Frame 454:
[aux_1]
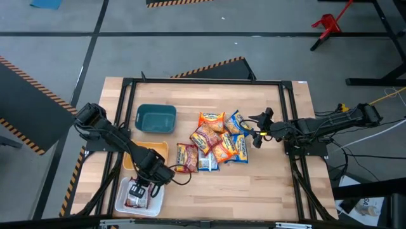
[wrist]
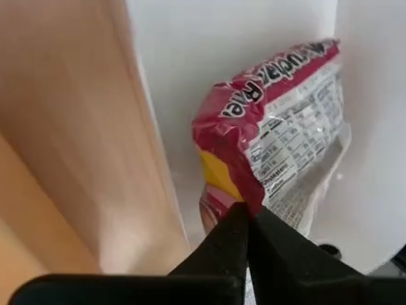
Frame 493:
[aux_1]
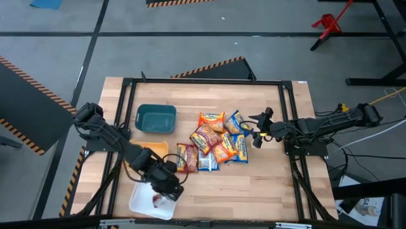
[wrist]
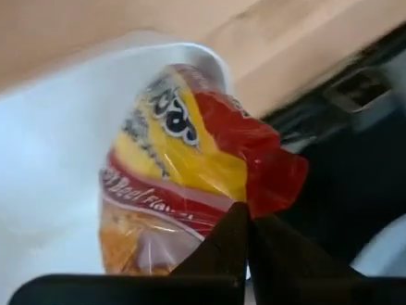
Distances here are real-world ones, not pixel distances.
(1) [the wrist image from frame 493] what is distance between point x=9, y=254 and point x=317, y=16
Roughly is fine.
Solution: 36 cm
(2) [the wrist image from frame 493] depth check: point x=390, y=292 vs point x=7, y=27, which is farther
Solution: point x=7, y=27
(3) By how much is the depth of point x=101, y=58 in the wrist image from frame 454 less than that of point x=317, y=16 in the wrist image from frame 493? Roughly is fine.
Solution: 12 cm
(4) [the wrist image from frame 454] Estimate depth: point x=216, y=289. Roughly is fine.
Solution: 3 cm
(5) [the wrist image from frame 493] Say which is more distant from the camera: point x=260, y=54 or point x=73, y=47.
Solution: point x=260, y=54
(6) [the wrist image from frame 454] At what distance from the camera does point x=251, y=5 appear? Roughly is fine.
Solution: 17 cm
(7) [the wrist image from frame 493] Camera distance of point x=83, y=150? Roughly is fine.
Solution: 26 cm
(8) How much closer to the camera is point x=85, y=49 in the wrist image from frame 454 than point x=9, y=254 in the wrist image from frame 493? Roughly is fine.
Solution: 13 cm
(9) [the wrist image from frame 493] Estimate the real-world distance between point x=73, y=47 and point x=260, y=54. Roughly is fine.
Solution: 15 cm
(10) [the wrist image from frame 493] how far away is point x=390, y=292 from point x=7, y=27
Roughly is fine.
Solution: 24 cm
